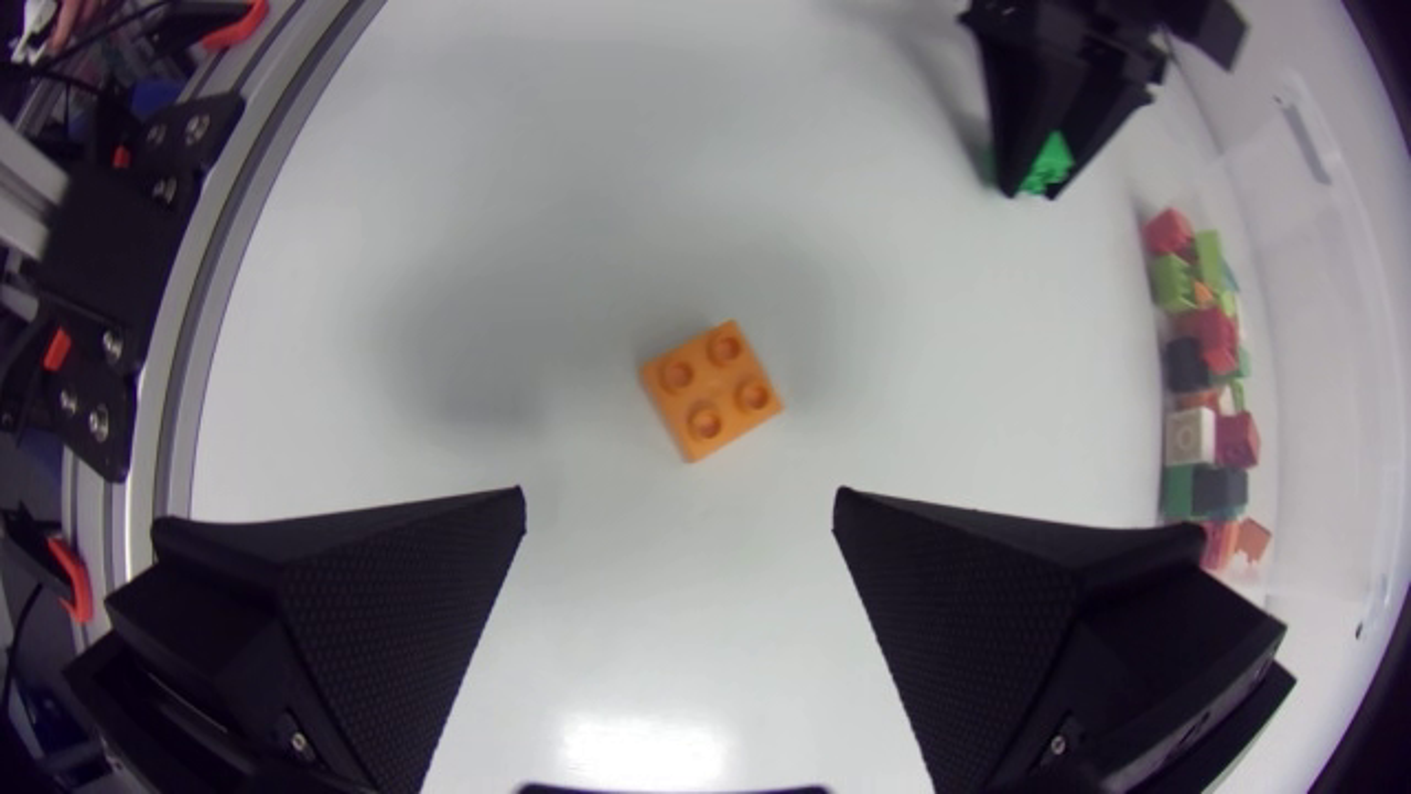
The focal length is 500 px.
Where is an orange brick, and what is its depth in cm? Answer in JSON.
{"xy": [715, 391], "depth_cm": 14.5}
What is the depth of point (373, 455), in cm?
14.5
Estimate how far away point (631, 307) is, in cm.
16.6
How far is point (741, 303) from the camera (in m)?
0.172
